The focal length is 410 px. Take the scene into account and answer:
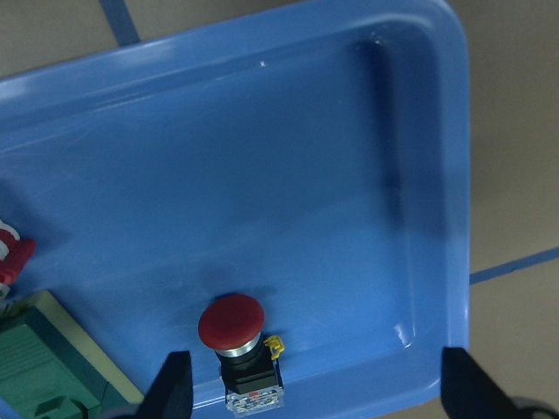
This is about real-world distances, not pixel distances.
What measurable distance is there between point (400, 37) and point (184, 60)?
91 mm

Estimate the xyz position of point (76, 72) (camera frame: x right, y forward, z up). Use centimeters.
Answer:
(-7.4, 14.8, 5.0)

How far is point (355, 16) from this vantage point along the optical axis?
0.156m

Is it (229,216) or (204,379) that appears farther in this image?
(204,379)

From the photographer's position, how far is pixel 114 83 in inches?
6.04

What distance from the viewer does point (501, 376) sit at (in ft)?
1.055

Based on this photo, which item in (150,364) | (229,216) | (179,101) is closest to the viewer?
(179,101)

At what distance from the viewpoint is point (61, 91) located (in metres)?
0.152

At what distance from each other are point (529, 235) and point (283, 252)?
15.5 cm

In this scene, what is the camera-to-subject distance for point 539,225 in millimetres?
249

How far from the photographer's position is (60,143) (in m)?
0.188

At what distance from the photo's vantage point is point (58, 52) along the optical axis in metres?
0.166

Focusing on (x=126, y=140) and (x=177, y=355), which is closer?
(x=177, y=355)

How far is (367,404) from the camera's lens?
0.276m

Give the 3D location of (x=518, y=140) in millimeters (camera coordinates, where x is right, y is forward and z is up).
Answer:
(129, 218, 37)

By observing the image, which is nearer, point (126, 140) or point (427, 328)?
point (126, 140)

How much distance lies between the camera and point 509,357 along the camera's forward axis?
0.312 metres

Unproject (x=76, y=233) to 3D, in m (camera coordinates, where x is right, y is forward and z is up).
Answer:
(-0.105, 0.211, -0.012)

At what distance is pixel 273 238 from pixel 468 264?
10.9 centimetres

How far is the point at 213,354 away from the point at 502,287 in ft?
0.650

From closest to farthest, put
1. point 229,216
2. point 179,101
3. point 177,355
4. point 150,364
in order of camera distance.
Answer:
point 177,355
point 179,101
point 229,216
point 150,364

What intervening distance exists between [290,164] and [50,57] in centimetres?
11.5

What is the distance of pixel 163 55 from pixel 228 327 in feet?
0.466
